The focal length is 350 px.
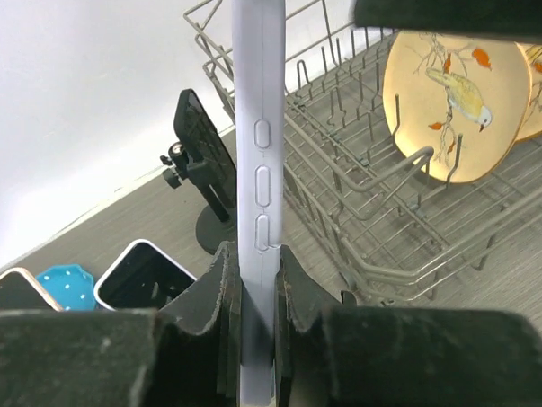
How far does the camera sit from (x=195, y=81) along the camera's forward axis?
0.662 meters

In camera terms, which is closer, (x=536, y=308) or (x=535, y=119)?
(x=536, y=308)

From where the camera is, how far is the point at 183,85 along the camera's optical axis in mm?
657

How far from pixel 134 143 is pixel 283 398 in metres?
0.684

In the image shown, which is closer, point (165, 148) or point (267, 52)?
point (267, 52)

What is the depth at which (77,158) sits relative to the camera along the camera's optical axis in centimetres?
65.2

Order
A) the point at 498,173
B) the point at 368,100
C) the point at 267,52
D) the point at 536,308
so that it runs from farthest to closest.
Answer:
the point at 368,100
the point at 498,173
the point at 536,308
the point at 267,52

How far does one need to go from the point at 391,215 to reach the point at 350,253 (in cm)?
20.6

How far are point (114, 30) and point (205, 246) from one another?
0.370 metres

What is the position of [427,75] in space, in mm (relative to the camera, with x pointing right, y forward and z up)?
(192, 435, 157)

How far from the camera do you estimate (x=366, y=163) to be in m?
0.513

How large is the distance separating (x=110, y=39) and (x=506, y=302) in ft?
2.145

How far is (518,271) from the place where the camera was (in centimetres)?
39.3

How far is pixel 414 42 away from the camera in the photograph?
42.7 centimetres

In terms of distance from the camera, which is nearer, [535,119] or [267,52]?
[267,52]

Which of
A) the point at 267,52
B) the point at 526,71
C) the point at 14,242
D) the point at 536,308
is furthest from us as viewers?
the point at 14,242

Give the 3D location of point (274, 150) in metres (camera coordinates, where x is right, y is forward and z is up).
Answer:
(0.001, 0.087, 0.013)

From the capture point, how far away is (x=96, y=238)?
0.647m

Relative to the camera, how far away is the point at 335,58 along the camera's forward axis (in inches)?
28.66

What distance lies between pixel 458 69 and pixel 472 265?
222 mm

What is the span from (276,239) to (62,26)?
0.591 meters

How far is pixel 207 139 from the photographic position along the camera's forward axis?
408 mm

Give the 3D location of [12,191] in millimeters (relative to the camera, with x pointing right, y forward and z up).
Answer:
(-476, 635, 21)
